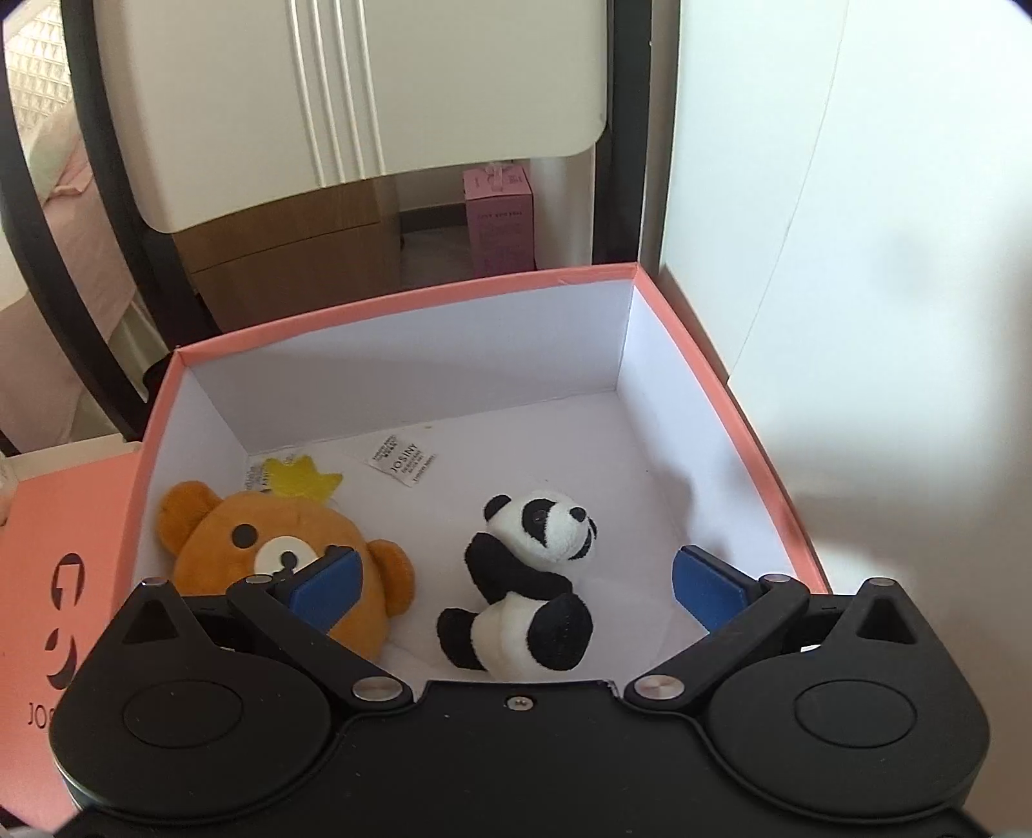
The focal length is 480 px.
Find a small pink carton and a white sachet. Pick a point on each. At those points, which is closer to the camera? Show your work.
Small pink carton: at (498, 216), depth ≈ 88.0 cm
White sachet: at (402, 459), depth ≈ 30.6 cm
Comparison: 30.6 < 88.0
Closer: white sachet
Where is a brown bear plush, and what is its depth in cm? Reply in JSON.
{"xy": [277, 555], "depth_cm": 18.8}
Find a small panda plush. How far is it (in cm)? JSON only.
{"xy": [527, 579], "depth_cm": 20.6}
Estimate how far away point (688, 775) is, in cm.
4.1
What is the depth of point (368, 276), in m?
0.844
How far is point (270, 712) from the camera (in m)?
0.047
